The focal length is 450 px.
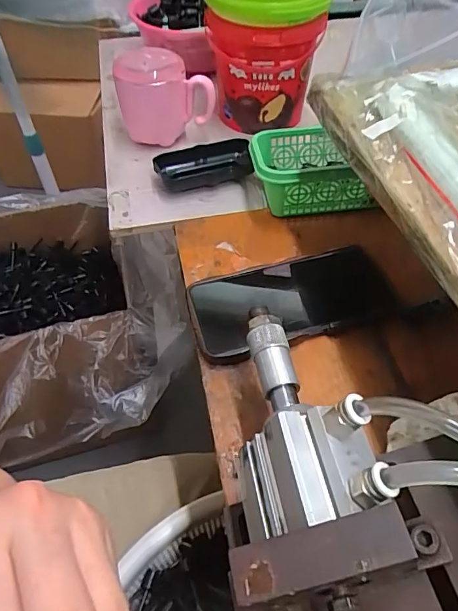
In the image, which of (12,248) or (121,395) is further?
(12,248)

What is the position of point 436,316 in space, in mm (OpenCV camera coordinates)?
(165, 9, 353)

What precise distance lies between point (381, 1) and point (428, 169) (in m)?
0.344

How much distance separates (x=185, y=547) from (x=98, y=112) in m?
1.295

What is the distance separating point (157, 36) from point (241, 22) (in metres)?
0.200

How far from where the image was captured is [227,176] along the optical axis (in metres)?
0.478

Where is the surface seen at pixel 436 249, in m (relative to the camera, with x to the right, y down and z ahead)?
(0.107, -0.029, 0.229)

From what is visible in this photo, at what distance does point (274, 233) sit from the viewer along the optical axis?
0.432 metres

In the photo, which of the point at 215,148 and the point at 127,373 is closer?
the point at 215,148

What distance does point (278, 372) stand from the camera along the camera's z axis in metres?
0.261

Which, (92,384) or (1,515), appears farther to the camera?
(92,384)

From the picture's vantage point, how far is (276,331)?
0.896 ft

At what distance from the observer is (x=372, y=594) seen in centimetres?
21.8

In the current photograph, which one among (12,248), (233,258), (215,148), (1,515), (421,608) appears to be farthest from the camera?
(12,248)

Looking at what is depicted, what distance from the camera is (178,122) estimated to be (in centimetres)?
51.0

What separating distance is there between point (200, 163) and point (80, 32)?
3.298ft

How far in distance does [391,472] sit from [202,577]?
0.304 m

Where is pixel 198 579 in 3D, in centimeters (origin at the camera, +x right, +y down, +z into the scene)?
(-2.8, 24.6, 41.4)

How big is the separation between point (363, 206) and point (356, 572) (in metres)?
0.351

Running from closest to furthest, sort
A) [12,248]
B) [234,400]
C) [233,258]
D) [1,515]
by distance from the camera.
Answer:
[1,515]
[234,400]
[233,258]
[12,248]

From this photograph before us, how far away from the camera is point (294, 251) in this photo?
41.5 cm

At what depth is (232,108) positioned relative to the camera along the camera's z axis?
1.745ft

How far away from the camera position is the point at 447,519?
228mm
